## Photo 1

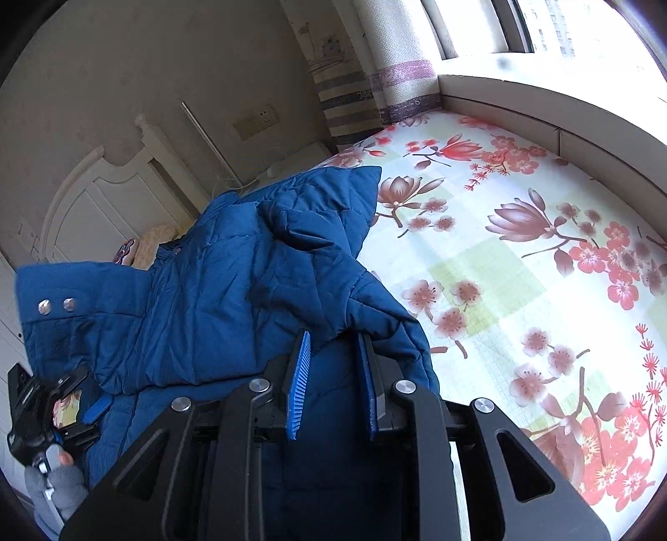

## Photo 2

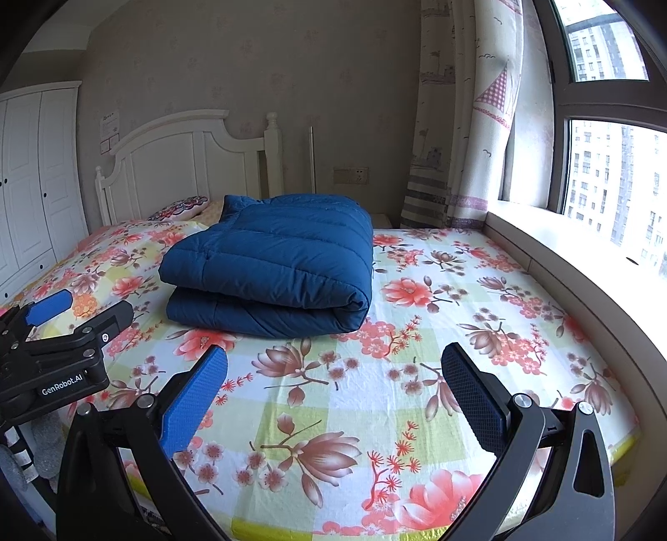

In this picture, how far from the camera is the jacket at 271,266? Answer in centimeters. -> 26.8
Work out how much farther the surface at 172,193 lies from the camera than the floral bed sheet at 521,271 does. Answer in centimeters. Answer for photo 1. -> 80.8
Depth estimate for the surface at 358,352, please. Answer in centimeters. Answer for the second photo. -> 28.8
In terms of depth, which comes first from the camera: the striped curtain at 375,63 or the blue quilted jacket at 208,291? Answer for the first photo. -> blue quilted jacket
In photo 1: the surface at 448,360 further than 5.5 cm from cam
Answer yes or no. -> Yes
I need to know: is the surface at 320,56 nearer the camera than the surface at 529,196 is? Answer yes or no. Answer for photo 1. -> No
